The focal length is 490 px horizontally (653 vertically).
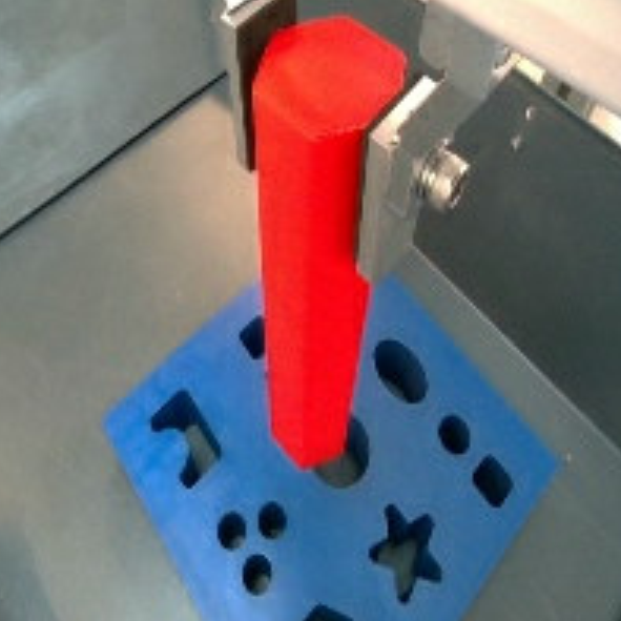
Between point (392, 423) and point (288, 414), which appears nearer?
point (288, 414)

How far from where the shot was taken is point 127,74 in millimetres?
521

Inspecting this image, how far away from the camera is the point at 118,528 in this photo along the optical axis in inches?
14.41

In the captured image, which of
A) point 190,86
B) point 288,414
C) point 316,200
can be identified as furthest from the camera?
point 190,86

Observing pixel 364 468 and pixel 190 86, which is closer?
pixel 364 468

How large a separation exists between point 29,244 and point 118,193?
9.2 cm

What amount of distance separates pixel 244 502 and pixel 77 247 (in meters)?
0.272

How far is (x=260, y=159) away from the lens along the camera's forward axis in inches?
5.07

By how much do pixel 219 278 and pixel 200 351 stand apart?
100 mm

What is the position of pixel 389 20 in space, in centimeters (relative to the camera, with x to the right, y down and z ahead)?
(6.5, -18.0, 40.4)

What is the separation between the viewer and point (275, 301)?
15.6cm

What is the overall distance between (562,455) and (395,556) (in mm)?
155

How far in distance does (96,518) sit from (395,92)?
1.142ft

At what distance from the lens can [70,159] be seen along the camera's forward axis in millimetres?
500

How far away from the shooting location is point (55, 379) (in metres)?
0.412

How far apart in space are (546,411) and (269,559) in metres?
0.255

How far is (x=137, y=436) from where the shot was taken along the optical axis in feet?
1.126

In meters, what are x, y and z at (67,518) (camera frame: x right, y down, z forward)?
(-0.184, 0.118, 0.367)

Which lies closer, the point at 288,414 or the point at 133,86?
the point at 288,414

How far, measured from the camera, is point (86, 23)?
0.489 m

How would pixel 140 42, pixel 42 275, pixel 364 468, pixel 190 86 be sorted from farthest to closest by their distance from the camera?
pixel 190 86
pixel 140 42
pixel 42 275
pixel 364 468

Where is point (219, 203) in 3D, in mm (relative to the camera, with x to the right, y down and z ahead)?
(-94, -83, 499)

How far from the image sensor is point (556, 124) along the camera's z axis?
34.0 cm
